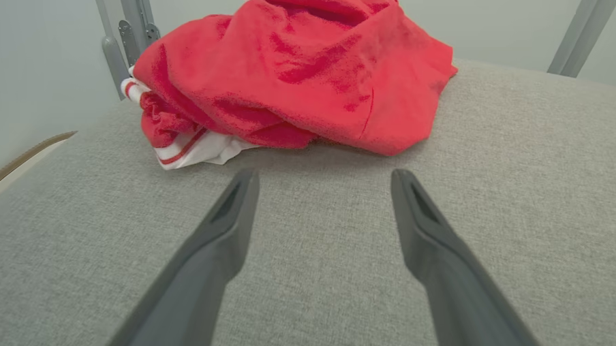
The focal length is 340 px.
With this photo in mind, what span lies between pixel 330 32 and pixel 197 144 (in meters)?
0.124

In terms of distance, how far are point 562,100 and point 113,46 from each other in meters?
0.794

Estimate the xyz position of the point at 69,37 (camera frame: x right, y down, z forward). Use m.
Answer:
(-0.437, -0.248, 0.594)

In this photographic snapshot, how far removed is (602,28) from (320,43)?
71.3cm

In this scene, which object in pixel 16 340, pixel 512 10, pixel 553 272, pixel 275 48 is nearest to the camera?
pixel 16 340

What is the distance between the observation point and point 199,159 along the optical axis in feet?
0.731

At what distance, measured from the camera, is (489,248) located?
0.189m

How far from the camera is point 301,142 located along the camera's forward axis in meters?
0.213

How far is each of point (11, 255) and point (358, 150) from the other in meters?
0.223

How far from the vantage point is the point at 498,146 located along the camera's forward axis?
10.05 inches

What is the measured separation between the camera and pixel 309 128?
197 mm

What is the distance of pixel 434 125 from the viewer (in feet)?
0.900

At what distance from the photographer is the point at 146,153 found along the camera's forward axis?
24.2 cm

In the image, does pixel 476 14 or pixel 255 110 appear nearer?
pixel 255 110

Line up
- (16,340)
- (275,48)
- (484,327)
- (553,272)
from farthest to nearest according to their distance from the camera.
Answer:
(275,48) → (553,272) → (16,340) → (484,327)

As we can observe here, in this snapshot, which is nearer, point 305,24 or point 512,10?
point 305,24

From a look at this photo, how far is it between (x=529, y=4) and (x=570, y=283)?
642 mm

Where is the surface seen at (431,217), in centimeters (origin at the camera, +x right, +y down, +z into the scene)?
(3.4, 1.2, 9.0)

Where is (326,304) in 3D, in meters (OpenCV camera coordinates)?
(0.010, 0.066, 0.168)

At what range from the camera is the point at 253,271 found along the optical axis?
0.178 meters

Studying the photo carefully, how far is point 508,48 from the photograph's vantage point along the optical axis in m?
0.658

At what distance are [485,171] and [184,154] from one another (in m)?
0.209

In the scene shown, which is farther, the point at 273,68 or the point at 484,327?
the point at 273,68
